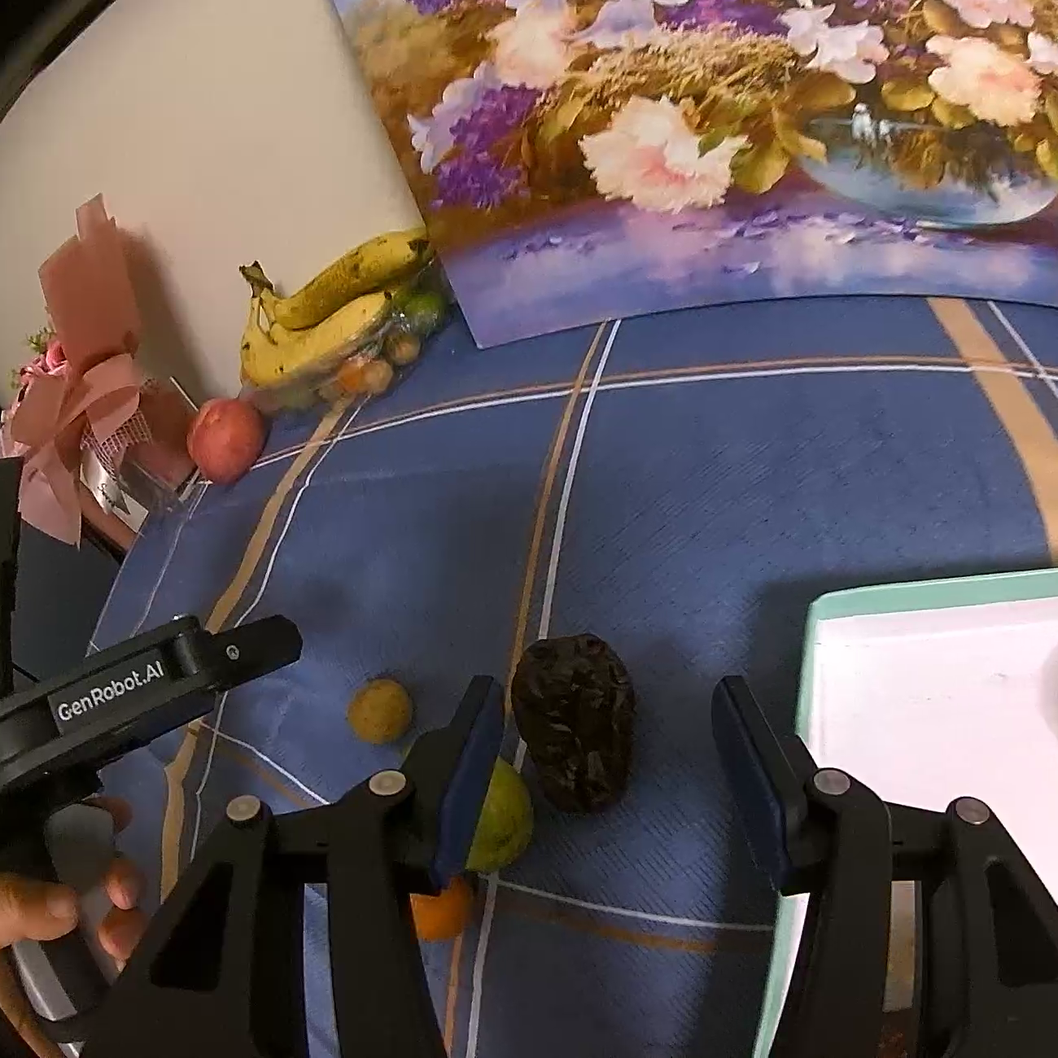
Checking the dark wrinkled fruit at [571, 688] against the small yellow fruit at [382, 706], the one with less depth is the dark wrinkled fruit.
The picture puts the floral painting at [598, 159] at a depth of 8 inches.
